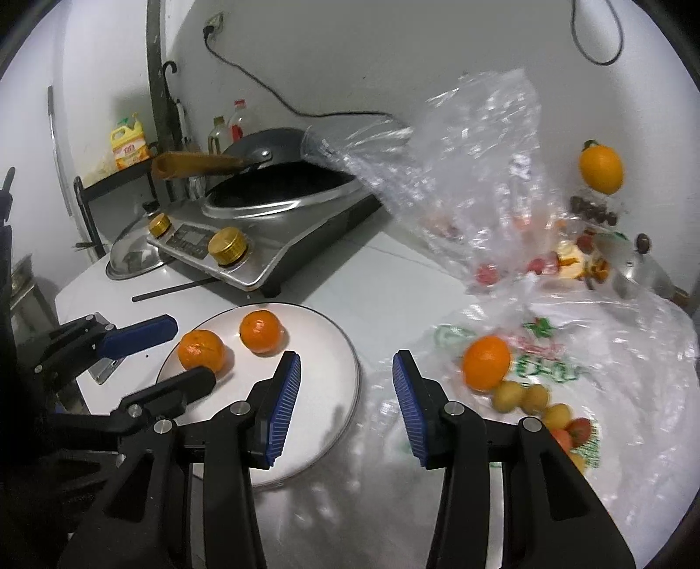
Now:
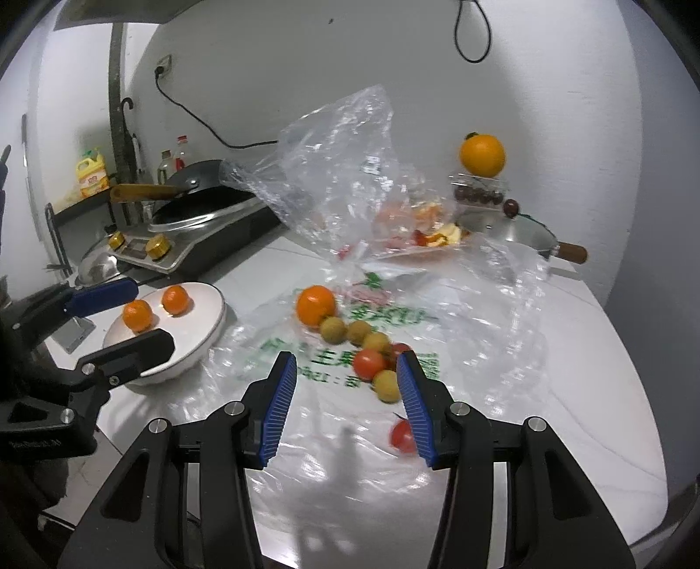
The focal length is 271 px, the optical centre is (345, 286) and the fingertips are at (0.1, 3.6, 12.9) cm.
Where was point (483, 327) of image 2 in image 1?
[637, 393]
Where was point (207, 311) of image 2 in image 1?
[325, 357]
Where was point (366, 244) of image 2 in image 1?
[534, 278]
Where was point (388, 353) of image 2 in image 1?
[573, 432]
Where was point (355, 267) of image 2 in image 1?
[523, 307]
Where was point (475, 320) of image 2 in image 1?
[630, 383]
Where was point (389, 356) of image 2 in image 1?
[574, 435]
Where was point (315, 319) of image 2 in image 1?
[489, 383]
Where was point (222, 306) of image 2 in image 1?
[351, 353]
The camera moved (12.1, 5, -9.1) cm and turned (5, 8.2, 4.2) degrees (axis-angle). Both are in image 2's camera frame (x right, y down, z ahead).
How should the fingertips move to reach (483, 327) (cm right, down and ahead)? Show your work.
Match in image 1: (637, 393)
Lens distortion: too large to triangulate
Depth by eye ≈ 23.7 cm
Right of the camera ≈ 13.4 cm
Down from the camera ≈ 4.0 cm
Offset = (right, down, depth) − fingertips = (13.4, 4.0, 23.7) − (0.1, 3.6, 12.9) = (13.3, 0.4, 10.8) cm
Between the fingers? no
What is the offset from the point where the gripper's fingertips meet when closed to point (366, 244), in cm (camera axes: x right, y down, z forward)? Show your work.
Match in image 1: (534, 278)
Lens distortion: too large to triangulate
Depth by eye ≈ 32.0 cm
Right of the camera = (x − centre x) × depth ÷ focal length = (366 − 345) × 32.0 ÷ 271 = 2.5 cm
Down from the camera = (y − centre y) × depth ÷ focal length = (244 − 286) × 32.0 ÷ 271 = -5.0 cm
Offset = (right, down, depth) − fingertips = (2.5, -5.0, 32.0) − (0.1, 3.6, 12.9) = (2.4, -8.6, 19.1) cm
Between the fingers? no
